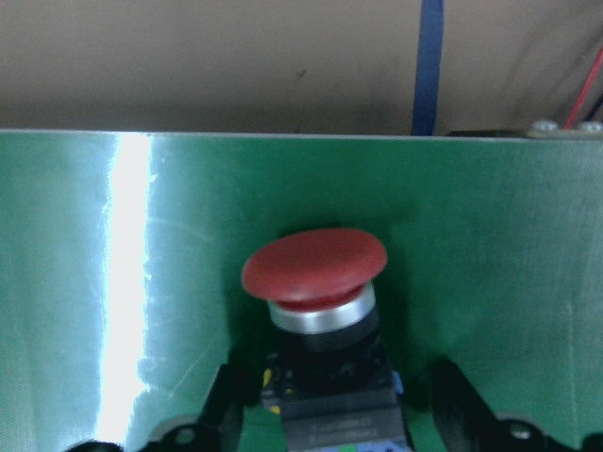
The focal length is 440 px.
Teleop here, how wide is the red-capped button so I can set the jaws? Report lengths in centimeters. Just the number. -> 2.4
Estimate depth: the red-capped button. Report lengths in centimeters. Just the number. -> 12.0
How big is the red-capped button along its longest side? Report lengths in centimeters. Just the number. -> 4.1
